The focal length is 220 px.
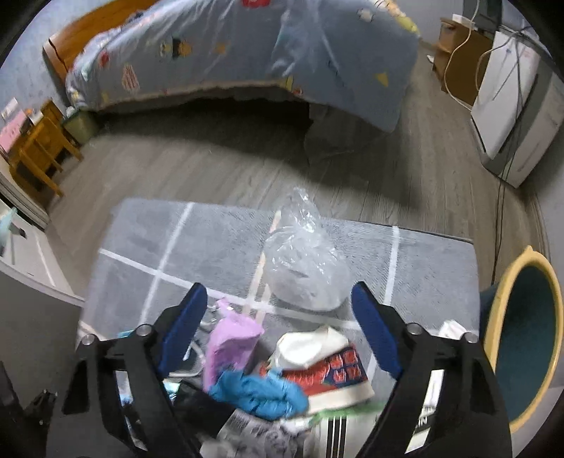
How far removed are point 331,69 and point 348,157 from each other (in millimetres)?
285

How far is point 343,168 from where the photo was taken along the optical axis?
56.2 cm

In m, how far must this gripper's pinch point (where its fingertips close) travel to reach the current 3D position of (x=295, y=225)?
0.080

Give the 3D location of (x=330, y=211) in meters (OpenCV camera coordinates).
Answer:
(0.122, -0.046, 0.506)

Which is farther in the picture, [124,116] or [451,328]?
[124,116]

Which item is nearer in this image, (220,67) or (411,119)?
(220,67)

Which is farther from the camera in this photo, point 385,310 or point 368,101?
point 368,101

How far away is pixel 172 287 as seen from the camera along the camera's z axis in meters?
0.220

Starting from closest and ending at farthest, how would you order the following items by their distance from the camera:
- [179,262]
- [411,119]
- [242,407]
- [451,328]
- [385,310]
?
[385,310] → [242,407] → [451,328] → [179,262] → [411,119]

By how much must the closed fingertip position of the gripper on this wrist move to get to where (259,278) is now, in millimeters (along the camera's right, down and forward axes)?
(-21, 11, 87)

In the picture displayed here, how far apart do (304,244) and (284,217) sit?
0.135 ft

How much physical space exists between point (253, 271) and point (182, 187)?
1.606 feet

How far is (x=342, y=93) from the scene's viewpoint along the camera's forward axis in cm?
36.7

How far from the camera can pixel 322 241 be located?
0.188 metres

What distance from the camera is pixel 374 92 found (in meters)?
0.340

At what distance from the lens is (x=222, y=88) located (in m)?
0.508

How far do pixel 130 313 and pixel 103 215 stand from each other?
2.075ft

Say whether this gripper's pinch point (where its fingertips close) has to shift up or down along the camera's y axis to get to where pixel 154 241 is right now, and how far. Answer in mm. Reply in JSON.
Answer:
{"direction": "up", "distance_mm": 22}

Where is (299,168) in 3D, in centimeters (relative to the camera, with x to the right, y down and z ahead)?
(5.6, -17.0, 57.5)

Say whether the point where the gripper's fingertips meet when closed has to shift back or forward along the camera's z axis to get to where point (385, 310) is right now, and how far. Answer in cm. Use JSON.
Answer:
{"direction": "back", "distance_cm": 4.6}

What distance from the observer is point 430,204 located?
484 millimetres

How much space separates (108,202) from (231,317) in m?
0.779

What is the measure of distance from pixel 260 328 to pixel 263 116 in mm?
738

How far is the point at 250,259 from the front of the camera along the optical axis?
0.226 m

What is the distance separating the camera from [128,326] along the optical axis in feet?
0.657

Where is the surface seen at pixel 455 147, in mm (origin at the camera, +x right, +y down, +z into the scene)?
(674, -317, 575)

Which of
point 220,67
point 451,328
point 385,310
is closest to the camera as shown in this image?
point 385,310
